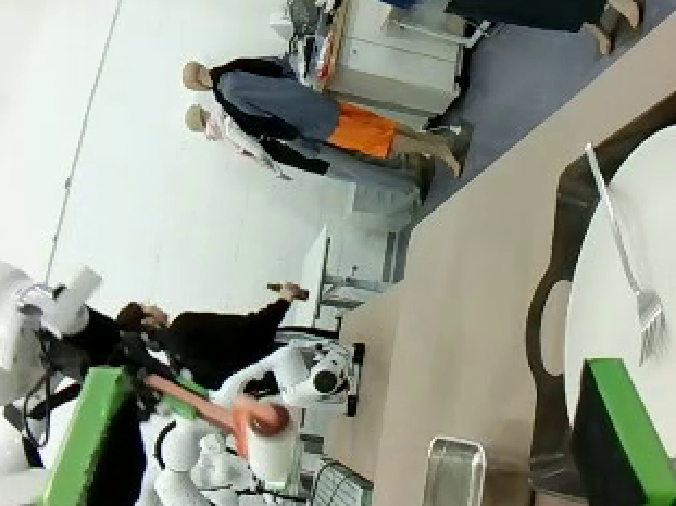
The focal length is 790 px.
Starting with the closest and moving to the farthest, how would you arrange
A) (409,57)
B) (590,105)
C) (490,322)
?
(590,105) → (490,322) → (409,57)

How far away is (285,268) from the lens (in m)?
5.277

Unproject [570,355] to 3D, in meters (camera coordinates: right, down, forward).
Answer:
(0.191, 0.087, 0.633)

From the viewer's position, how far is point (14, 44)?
15.560ft

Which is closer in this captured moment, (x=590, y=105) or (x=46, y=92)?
(x=590, y=105)

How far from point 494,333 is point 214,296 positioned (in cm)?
431.1

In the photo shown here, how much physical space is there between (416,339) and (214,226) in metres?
3.983

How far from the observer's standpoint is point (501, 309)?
883 millimetres

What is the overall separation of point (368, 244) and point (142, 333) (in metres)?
4.533

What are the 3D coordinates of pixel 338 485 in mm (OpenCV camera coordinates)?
(-5, 800, 2636)

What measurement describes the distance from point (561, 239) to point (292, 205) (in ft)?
15.237

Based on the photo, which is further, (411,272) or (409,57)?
(409,57)

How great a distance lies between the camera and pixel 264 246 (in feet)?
17.125

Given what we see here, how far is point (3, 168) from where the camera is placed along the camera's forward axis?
4.658 metres

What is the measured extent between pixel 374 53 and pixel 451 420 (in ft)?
10.429

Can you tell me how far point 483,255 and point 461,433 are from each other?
0.729 ft

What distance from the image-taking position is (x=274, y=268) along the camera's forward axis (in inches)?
206.51

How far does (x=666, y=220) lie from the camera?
20.55 inches

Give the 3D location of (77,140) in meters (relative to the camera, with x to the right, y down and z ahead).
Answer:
(-1.674, -0.697, 4.831)

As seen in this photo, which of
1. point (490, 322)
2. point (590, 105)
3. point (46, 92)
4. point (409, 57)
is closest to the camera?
point (590, 105)

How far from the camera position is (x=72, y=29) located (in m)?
4.880

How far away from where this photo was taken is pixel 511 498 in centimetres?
68.0
